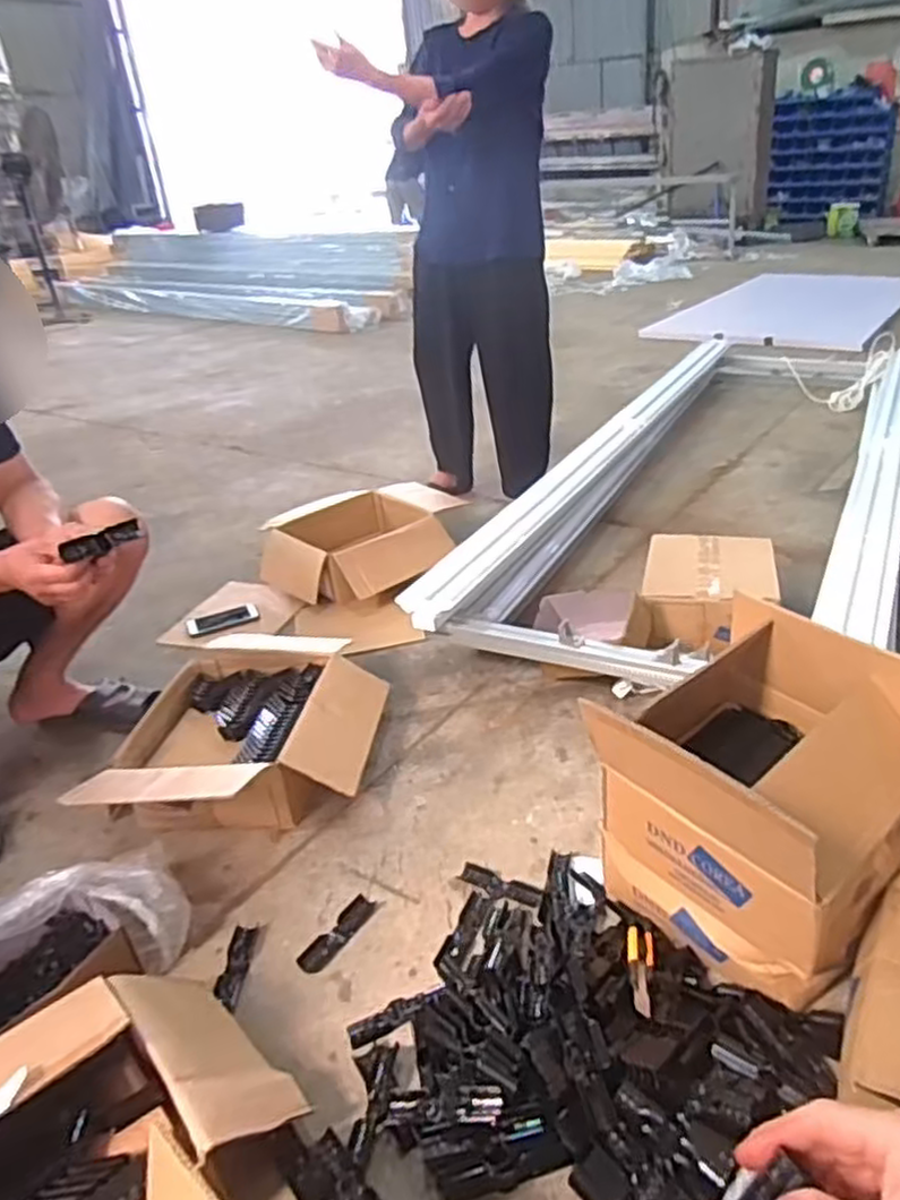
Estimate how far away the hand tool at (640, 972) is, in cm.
99.6
